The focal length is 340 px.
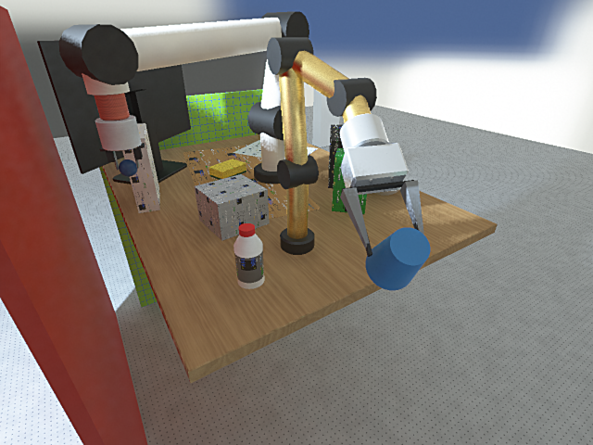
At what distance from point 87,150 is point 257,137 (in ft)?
2.650

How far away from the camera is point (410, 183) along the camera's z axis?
1.725 ft

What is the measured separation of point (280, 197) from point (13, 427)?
125.8 centimetres

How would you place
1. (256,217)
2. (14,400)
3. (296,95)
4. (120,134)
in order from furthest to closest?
(14,400) > (256,217) > (120,134) > (296,95)

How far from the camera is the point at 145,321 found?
1.638m

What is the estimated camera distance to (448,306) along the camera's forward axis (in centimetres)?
172.9

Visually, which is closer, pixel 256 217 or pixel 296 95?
pixel 296 95

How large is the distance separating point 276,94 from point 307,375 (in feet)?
3.544

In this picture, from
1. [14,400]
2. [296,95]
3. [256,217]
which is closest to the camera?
[296,95]

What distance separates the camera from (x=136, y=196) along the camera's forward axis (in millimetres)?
920

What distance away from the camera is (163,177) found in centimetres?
115.1

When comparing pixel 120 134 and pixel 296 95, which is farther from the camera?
pixel 120 134

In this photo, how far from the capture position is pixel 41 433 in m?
1.181

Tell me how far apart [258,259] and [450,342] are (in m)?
1.266

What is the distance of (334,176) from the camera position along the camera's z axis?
0.905 metres

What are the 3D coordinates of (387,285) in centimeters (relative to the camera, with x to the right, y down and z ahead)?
(13.5, 9.3, 50.0)

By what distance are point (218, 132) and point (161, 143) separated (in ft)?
0.838

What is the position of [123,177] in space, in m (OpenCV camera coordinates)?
(-0.589, -0.153, 1.150)

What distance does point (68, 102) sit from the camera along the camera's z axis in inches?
34.37

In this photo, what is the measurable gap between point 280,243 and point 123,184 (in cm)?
66.0

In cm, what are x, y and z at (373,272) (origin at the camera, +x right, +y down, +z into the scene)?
(11.5, 7.4, 50.3)

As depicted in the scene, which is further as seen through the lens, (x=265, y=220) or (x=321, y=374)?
(x=321, y=374)

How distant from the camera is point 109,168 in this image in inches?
49.46
